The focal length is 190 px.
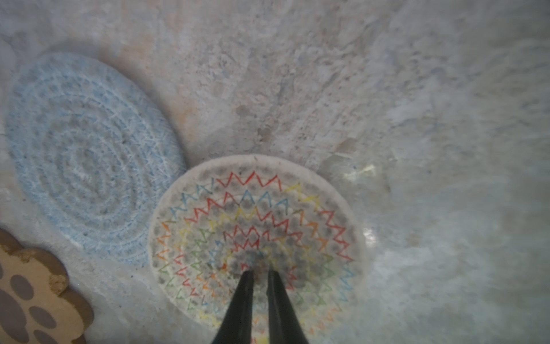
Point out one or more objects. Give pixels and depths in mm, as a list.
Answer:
- blue-grey crocheted coaster (89, 155): 97 mm
- cork-like paw-shaped coaster (32, 294): 143 mm
- cream crocheted coaster (255, 220): 91 mm

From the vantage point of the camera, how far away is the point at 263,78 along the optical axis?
3.01 inches

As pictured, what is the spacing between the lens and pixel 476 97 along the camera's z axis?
0.215 ft

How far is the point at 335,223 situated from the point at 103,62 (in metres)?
0.124

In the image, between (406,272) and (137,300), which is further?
(137,300)

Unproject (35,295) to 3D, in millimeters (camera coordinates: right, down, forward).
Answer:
(-167, 87, 143)

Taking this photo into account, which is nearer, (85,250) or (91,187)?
(91,187)

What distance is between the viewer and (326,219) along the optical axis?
85mm

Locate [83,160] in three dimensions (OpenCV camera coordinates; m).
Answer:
(-0.090, -0.006, 0.099)

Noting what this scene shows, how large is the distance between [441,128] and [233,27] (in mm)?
85

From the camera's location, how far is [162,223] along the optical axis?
10.0 cm

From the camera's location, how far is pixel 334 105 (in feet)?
0.244

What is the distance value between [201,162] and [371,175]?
0.075m

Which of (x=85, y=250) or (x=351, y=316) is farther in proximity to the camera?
(x=85, y=250)

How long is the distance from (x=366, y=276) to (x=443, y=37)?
3.62 inches

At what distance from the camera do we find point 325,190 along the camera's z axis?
0.268 feet

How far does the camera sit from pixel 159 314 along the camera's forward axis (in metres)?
0.130

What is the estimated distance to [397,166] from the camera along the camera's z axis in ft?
0.252
